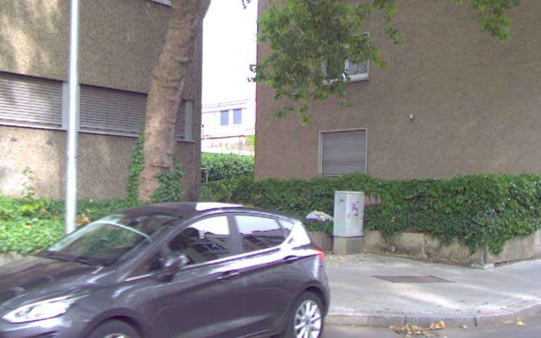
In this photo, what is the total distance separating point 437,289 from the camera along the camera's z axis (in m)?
9.81

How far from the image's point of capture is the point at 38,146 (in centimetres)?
1411

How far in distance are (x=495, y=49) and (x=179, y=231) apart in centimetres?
1518

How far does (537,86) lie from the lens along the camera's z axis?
17.6 meters

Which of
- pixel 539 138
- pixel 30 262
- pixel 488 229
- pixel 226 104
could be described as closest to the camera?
pixel 30 262

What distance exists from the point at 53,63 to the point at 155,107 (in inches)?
180

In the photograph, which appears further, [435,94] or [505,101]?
[435,94]

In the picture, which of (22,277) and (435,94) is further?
(435,94)

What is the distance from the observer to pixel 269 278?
5.78 metres

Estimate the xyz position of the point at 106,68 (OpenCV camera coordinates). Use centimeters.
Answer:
(-434, -259, 1575)

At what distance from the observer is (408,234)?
13.9 metres

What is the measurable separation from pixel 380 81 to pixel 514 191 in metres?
7.34

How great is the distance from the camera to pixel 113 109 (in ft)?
52.8

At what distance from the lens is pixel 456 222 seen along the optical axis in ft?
43.2

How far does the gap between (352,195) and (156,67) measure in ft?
17.1

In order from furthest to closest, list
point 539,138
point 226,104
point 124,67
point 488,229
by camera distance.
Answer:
point 226,104, point 539,138, point 124,67, point 488,229

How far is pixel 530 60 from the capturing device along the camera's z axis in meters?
17.7

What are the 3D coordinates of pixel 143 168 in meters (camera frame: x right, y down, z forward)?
(-2.48, -0.02, 11.64)

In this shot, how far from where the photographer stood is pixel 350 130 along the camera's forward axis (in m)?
21.1

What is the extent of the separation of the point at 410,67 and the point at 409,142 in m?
2.19

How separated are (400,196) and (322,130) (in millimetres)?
7840

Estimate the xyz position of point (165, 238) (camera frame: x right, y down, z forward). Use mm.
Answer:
(-862, 545, 4885)
